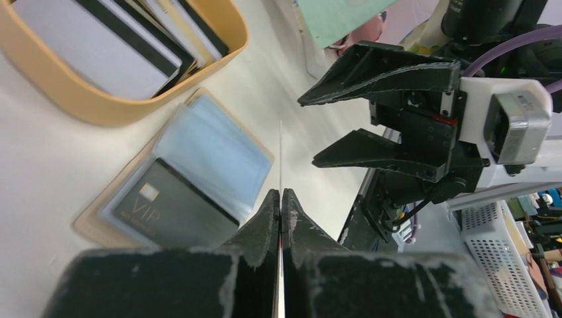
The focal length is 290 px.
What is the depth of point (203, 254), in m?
0.034
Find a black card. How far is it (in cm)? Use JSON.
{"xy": [168, 211], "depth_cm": 19.8}
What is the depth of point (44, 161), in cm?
16.4
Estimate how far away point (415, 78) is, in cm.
21.9
